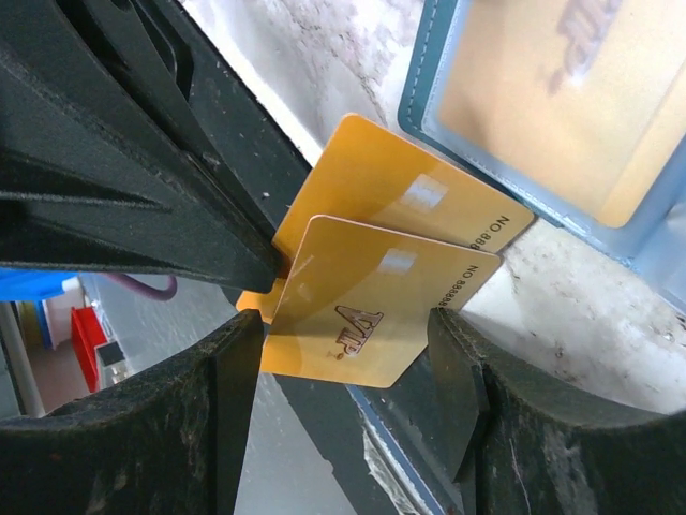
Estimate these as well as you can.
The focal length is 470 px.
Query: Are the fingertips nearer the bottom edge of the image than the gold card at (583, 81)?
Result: yes
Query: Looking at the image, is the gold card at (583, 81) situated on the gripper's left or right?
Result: right
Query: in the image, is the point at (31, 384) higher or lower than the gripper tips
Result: lower
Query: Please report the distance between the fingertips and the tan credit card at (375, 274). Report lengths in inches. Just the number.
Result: 1.0
